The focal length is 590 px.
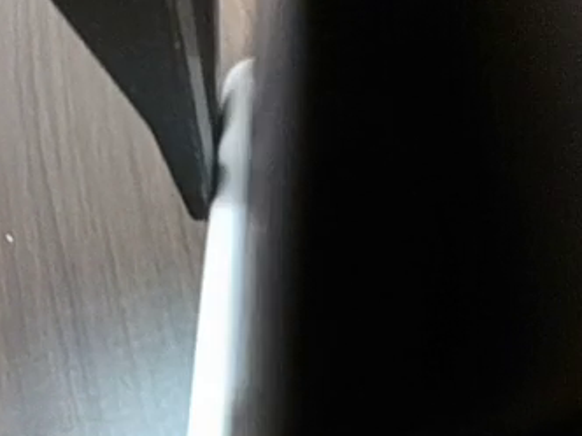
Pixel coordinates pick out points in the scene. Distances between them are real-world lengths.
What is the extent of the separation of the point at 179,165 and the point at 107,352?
0.172 ft

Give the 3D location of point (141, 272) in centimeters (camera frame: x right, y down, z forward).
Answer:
(-3.7, 1.3, 14.1)

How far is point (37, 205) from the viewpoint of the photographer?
150 millimetres

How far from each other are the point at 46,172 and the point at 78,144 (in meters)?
0.012

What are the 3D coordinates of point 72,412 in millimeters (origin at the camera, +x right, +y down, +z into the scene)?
(-50, 45, 125)

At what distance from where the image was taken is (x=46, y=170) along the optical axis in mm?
156

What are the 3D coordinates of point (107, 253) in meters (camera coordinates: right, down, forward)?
(-0.046, 0.008, 0.143)

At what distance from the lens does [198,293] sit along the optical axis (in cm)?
13.8

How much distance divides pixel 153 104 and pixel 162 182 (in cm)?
6.0

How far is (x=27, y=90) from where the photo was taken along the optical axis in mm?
170

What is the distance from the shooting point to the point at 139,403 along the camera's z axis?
0.126 meters

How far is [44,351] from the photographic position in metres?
0.132

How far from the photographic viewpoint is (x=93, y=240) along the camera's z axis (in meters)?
0.145

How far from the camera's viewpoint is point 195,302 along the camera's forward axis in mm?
137

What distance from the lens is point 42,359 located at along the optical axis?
0.428 ft

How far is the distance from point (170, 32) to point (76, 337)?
84mm

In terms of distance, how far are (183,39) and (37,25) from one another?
130 millimetres
